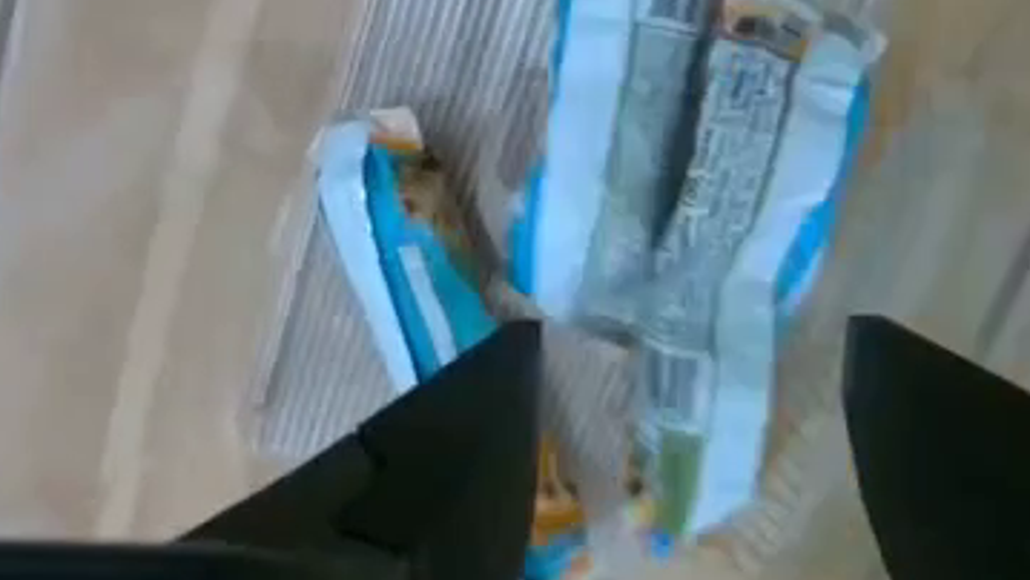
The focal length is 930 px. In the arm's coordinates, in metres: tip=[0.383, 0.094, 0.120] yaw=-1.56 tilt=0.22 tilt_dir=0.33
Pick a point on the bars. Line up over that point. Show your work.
Bars: pixel (733, 167)
Going straight down, the gripper lands at: (657, 220)
Offset right in the image ≈ 0.016 m
Offset up in the image ≈ 0.013 m
Image right, in the arm's axes = (cos(yaw), sin(yaw)) = (cos(-1.56), sin(-1.56)) = (0.011, -1.000)
Image up, in the arm's axes = (-sin(yaw), cos(yaw)) = (1.000, 0.011)
Move = offset right × image right + offset up × image up = 0.016 × (0.011, -1.000) + 0.013 × (1.000, 0.011) = (0.013, -0.016) m
New position = tip + move = (0.383, 0.094) + (0.013, -0.016) = (0.396, 0.078) m
Length of the move = √(0.013² + (-0.016)²) = 0.021 m
Already lined up (within 0.02 m)? 0.021 ≥ 0.02, so no
